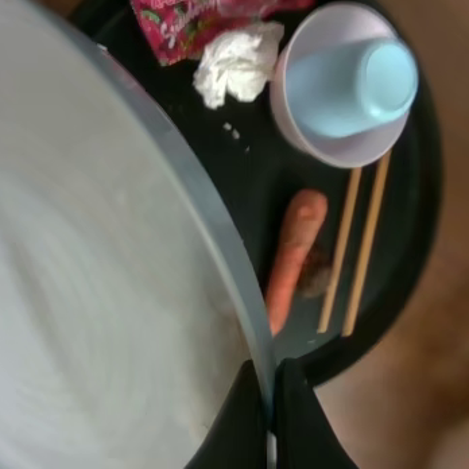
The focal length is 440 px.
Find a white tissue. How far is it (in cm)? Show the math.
Position in the image: (240, 55)
Opposite edges: (196, 73), (277, 57)
Apparent size = √((277 - 196)² + (73 - 57)²) = 83 px
Physical size ≈ 6.2 cm
Depth = focal length · physical size / apparent size = 440 · 6.2 / 83 = 32.9 cm
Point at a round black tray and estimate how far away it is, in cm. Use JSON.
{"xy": [258, 170], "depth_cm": 36.1}
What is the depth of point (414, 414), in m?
0.484
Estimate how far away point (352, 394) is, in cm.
43.8
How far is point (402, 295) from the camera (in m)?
0.441
